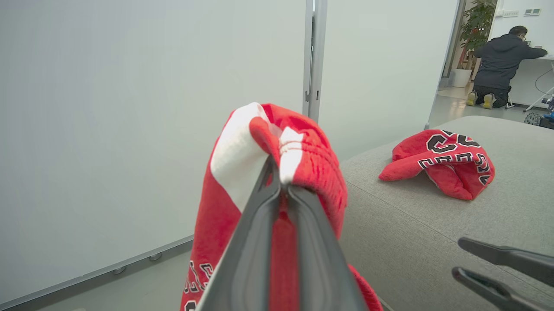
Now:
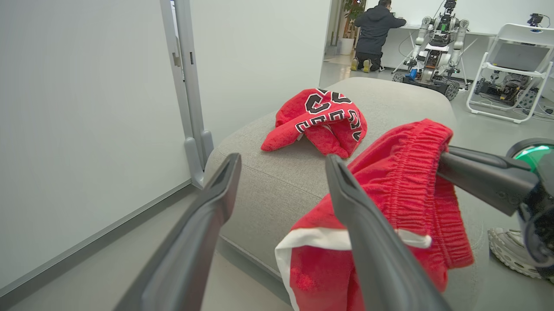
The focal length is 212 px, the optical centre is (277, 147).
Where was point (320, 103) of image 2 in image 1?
[443, 143]
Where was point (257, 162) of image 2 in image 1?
[373, 189]
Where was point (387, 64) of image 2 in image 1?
[517, 100]
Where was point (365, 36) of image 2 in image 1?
[488, 68]
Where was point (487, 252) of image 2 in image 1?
out of view
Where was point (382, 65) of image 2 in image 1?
[511, 100]
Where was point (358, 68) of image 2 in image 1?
[476, 103]
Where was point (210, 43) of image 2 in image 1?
[332, 83]
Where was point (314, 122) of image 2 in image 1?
[439, 160]
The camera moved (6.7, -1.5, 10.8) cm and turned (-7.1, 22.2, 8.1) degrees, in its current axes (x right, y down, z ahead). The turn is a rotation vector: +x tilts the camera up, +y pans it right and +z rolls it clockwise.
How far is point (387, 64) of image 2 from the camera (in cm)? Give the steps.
In image 1: (517, 100)
Lens distortion: too large to triangulate
Depth by eye ≈ 372.2 cm
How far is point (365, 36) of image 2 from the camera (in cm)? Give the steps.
In image 1: (488, 68)
Lens distortion: too large to triangulate
Depth by eye ≈ 328.4 cm
